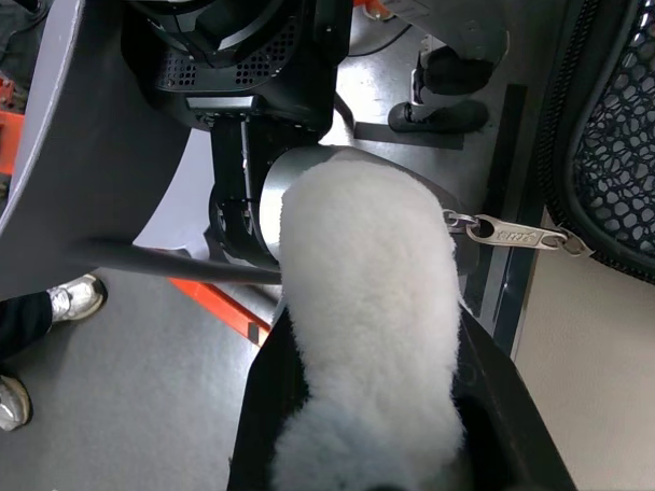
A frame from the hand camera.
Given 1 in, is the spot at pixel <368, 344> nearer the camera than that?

No

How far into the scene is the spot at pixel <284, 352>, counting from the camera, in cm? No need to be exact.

Maybe 7 cm.

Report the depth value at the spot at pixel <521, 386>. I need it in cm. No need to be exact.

7 cm or so.

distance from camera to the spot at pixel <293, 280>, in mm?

Maybe 68 mm.

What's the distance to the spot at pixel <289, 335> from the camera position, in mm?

Approximately 68 mm.

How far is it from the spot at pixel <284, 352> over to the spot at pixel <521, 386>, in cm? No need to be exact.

Around 4 cm, point to point.

